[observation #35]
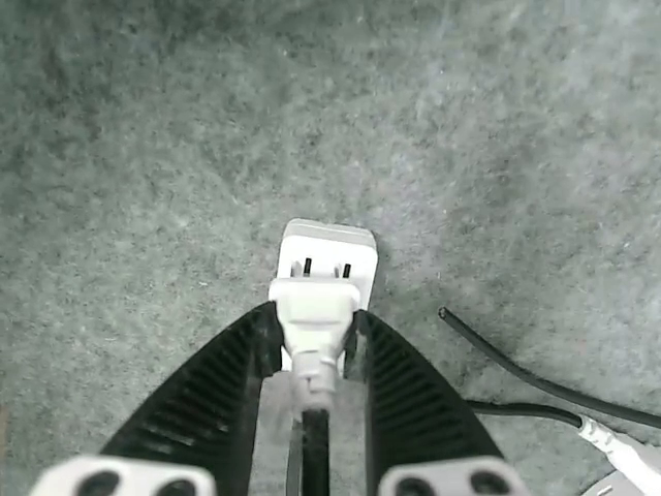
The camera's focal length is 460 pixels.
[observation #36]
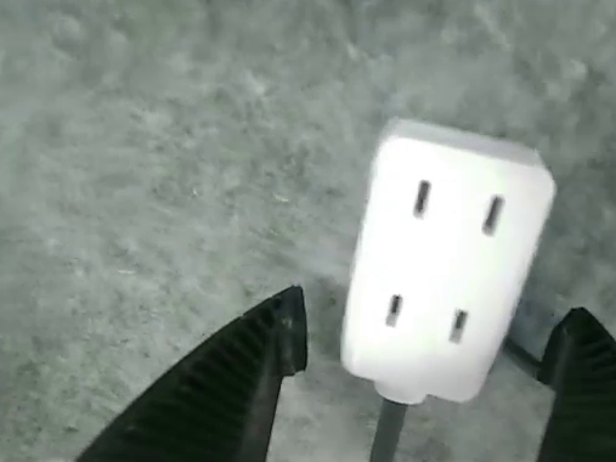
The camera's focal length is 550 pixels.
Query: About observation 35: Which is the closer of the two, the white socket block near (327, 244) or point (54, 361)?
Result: The closer one is the white socket block near (327, 244).
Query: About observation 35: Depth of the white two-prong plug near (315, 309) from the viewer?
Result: Close to 12.7 centimetres.
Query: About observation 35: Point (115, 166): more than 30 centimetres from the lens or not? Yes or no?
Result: No
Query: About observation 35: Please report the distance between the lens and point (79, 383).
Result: I'd estimate 18.9 centimetres.
